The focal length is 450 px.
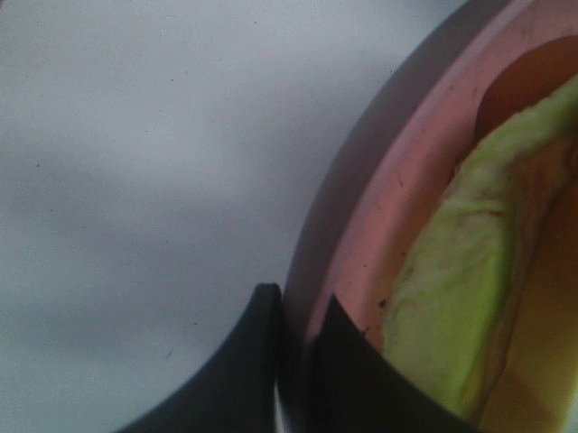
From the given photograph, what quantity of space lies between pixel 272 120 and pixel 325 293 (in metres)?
0.17

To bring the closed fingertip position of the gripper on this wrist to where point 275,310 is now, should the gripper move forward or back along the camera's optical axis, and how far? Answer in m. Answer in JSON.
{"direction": "back", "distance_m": 0.021}

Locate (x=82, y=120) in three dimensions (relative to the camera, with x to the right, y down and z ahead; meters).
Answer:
(-0.095, -0.036, 0.209)

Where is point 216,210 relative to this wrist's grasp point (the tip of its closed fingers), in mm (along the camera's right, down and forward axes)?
(-40, -25, 128)

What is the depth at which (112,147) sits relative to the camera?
0.715 ft

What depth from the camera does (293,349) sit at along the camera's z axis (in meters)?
0.10

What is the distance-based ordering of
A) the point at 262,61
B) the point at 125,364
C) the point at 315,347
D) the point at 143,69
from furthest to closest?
the point at 125,364 → the point at 262,61 → the point at 143,69 → the point at 315,347

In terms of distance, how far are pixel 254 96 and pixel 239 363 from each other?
0.586ft

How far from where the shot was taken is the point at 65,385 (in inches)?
9.76

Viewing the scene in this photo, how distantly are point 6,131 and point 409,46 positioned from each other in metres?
0.21

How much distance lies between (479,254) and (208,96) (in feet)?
0.52

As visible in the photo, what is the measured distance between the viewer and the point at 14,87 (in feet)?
0.64

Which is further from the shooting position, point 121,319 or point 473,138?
point 121,319

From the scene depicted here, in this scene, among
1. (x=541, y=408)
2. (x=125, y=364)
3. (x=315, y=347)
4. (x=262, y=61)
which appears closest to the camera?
(x=315, y=347)

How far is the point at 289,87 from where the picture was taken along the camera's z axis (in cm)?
24.2

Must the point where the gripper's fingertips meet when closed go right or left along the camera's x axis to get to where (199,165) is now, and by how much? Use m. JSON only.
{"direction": "left", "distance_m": 0.047}

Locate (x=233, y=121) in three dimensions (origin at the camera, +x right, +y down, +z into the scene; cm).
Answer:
(-2.9, -4.1, 23.6)

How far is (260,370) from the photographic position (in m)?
0.08

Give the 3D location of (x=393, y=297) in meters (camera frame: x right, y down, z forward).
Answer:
(0.028, 0.026, 0.120)

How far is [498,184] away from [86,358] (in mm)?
229

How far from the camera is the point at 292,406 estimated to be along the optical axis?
0.306 feet

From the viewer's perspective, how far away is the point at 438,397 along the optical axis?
121 millimetres

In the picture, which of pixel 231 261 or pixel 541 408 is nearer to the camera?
pixel 541 408

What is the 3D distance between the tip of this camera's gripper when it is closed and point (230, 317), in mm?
164

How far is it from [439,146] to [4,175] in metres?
0.19

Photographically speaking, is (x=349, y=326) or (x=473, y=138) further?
(x=473, y=138)

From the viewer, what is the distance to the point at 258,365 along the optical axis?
0.256 feet
